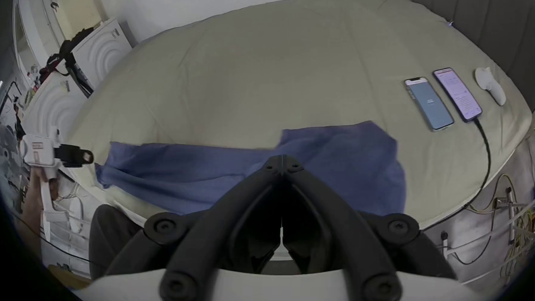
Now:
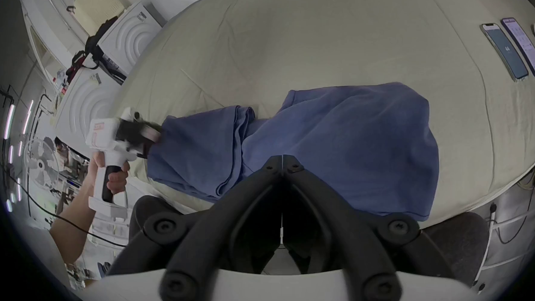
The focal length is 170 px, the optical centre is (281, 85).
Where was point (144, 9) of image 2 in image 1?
[119, 26]
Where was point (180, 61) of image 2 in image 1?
[142, 91]
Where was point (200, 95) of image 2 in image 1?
[155, 127]
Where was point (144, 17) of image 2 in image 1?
[117, 34]
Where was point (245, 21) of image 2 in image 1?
[199, 66]
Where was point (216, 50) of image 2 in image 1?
[172, 89]
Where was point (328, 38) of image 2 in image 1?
[256, 94]
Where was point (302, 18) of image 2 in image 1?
[242, 72]
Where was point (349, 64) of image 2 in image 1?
[265, 118]
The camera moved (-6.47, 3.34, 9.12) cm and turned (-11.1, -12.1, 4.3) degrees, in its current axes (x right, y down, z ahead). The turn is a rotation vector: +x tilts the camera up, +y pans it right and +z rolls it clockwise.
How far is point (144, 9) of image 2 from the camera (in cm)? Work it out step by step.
Same point in image 1: (119, 26)
Lens distortion: too large to triangulate
Depth ≈ 105.5 cm
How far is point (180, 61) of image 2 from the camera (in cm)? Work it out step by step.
Same point in image 1: (142, 91)
Lens distortion: too large to triangulate
Depth ≈ 52.2 cm
